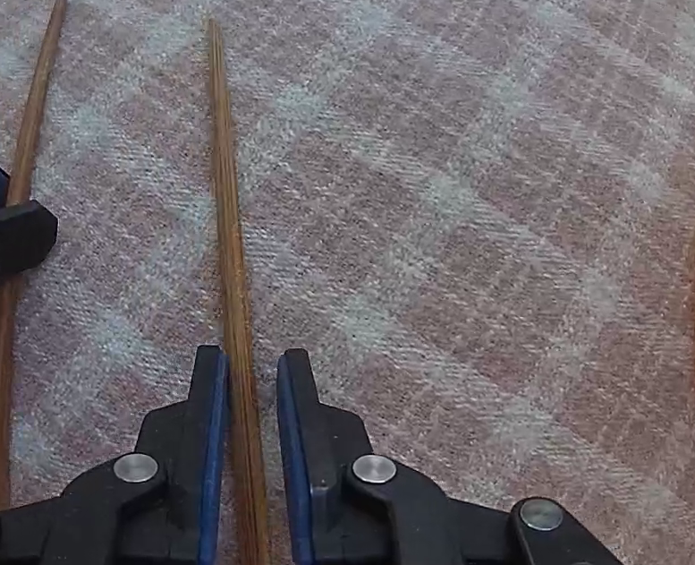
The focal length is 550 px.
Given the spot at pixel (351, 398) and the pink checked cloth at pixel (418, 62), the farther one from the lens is the pink checked cloth at pixel (418, 62).
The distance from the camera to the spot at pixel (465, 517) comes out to 8.0cm.
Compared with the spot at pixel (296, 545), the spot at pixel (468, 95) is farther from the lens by 7.5cm.
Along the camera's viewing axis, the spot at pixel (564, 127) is 14.9cm out.
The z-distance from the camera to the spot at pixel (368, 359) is 13.2cm.
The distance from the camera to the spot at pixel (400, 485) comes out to 8.0cm.
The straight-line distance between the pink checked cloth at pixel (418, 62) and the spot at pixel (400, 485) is 11.8cm.
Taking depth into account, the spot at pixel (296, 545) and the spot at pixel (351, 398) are 5.7cm apart.
